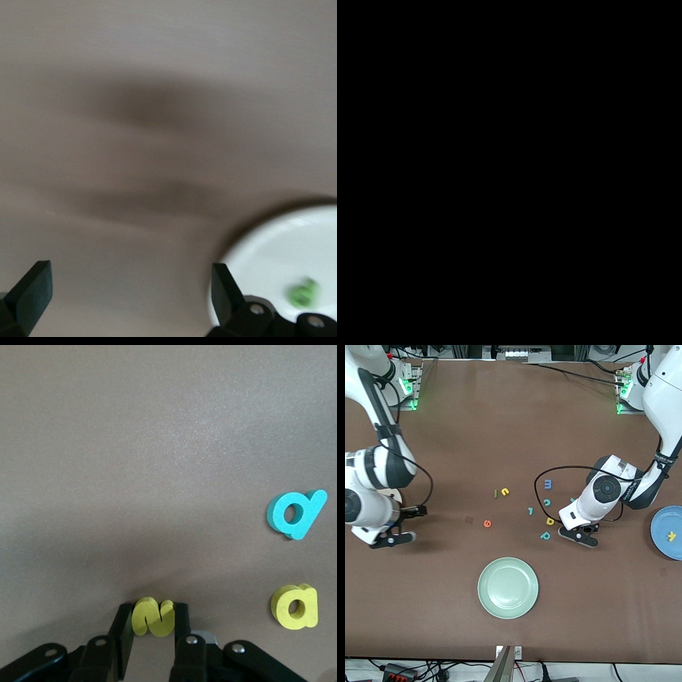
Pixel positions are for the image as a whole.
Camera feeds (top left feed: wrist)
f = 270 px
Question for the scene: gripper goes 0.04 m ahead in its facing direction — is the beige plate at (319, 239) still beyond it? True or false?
true
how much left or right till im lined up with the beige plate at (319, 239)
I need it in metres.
right by 0.165 m
